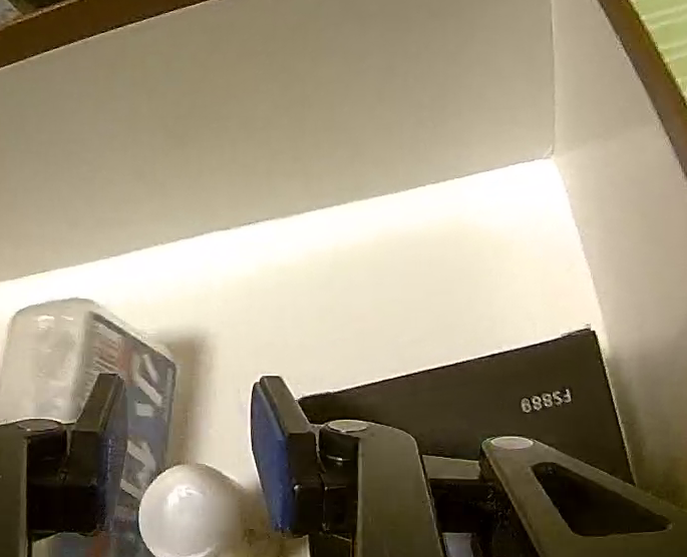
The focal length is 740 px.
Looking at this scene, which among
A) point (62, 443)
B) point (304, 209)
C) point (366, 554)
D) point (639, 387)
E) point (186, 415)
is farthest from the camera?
point (304, 209)

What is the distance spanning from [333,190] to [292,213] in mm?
19

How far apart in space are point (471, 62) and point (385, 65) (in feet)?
0.086

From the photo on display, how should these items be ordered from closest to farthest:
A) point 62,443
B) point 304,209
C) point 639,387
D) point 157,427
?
point 62,443 → point 639,387 → point 157,427 → point 304,209

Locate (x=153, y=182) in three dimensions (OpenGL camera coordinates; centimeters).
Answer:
(-6.3, 3.2, -24.3)

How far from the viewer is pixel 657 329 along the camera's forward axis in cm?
17.0

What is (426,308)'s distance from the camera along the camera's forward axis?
24.6 centimetres

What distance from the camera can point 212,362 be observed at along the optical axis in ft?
0.832

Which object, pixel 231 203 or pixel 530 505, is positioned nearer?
pixel 530 505

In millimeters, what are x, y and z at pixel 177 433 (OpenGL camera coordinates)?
(-54, -52, -244)

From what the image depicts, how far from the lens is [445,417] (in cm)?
18.1

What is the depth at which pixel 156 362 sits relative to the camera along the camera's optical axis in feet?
0.760

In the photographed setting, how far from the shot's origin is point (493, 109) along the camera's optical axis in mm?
231

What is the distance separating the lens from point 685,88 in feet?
0.854

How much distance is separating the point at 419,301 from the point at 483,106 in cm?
6.6

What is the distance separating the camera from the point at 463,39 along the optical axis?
0.203 meters

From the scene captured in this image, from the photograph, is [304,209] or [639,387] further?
[304,209]

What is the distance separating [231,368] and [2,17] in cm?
16.8

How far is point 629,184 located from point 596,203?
4.3 cm

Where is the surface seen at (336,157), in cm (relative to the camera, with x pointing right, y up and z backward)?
(-0.2, 3.9, -24.3)

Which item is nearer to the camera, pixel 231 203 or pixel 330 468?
pixel 330 468

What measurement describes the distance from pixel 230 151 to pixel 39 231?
0.083 meters

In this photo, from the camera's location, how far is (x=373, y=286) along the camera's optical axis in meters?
0.254
